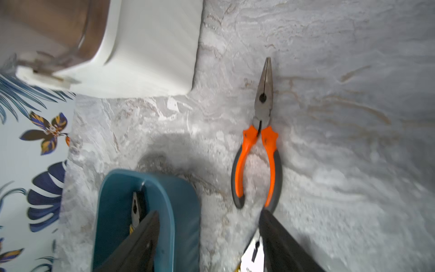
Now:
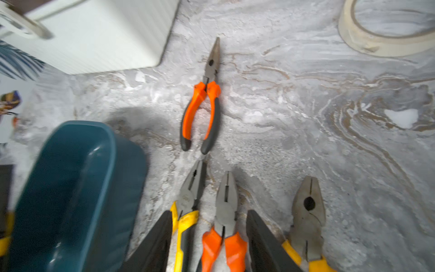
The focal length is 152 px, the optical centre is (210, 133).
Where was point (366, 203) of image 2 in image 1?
out of view
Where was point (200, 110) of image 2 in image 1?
[252, 156]
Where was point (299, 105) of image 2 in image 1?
[411, 170]
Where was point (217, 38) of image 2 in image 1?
[268, 59]
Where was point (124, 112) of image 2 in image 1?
[163, 147]
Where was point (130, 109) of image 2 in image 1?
[168, 144]
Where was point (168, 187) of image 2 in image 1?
[224, 243]
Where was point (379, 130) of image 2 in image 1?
out of view
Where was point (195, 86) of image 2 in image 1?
[244, 132]
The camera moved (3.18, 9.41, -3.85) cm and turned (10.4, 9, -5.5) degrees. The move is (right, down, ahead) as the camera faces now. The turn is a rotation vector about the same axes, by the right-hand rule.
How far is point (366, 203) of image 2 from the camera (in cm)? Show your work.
Match in image 1: out of view, so can't triangulate
Depth by eye ≈ 13.0 cm
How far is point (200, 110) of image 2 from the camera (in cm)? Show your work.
Match in image 1: (252, 156)
Lens distortion: small
Without the rotation = (252, 156) rotated by (-10.4, -9, 5.5) degrees = (225, 187)
Parallax in y = 187 − 110 = 77 px
Pixels from centre = 187 − 133 = 54 px
Depth = (focal length × move down − pixels from centre × move ahead) ÷ parallax = (152 × 9.41 − 54 × (-3.85)) ÷ 77 = (1430.32 − (-207.9)) ÷ 77 = 1638.22 ÷ 77 = 21.3 cm
